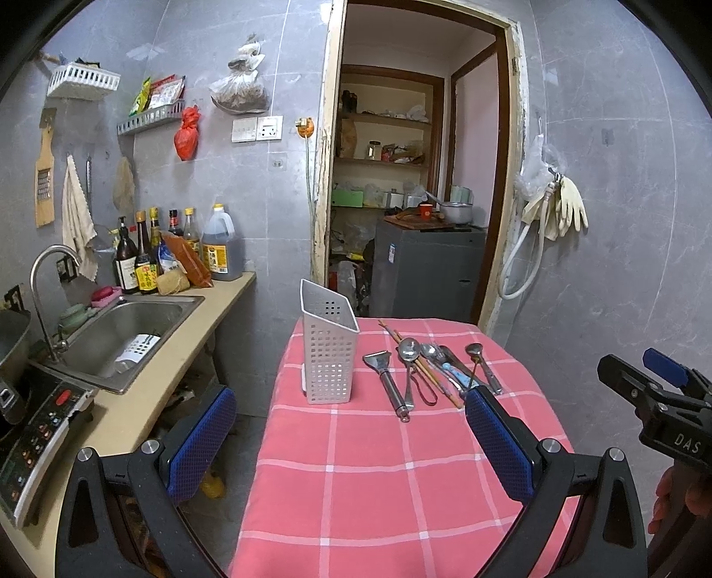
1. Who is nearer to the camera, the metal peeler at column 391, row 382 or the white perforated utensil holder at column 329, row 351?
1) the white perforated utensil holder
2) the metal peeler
1
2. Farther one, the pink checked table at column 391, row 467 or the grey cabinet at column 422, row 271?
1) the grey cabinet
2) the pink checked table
1
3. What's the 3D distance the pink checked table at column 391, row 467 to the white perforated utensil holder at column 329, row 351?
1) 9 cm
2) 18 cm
2
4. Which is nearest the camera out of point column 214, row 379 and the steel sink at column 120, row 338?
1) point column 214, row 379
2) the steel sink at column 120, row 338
2
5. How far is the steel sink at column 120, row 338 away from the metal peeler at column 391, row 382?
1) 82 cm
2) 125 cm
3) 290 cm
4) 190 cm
1
